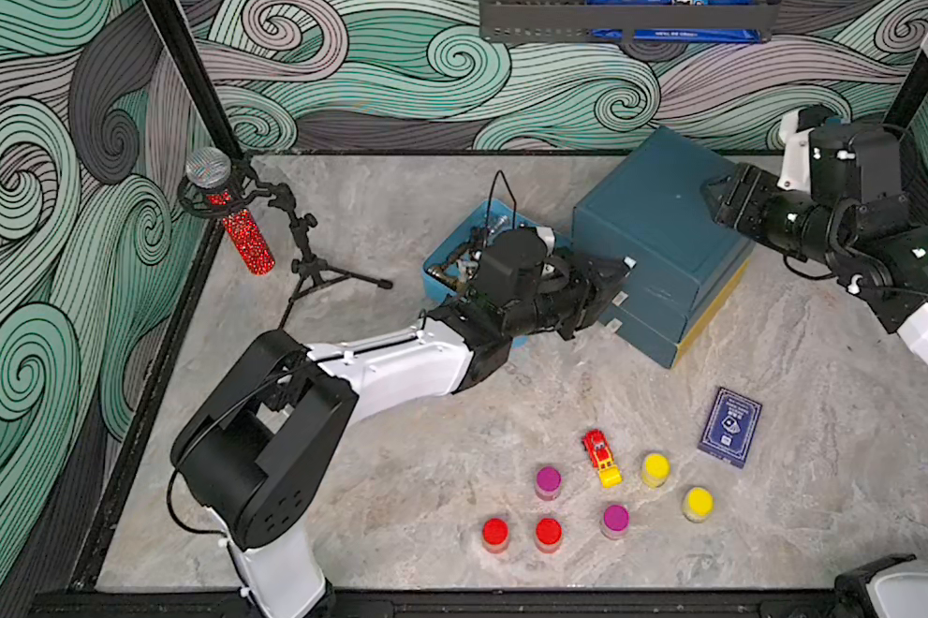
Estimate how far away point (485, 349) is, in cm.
66.9
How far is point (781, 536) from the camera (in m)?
0.820
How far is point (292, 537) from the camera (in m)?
0.557
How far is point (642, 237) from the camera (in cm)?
83.4
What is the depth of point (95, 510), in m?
0.889
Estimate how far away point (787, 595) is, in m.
0.789
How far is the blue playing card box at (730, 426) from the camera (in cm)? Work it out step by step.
True span ≈ 9.2 cm
Edge pixels: (720, 460), (739, 393)
Apparent span = √((739 - 720)² + (460 - 393)²) = 70 px
Focal length ≈ 680 px
Depth = focal length × true span / apparent span = 680 × 9.2 / 70 = 89.4 cm
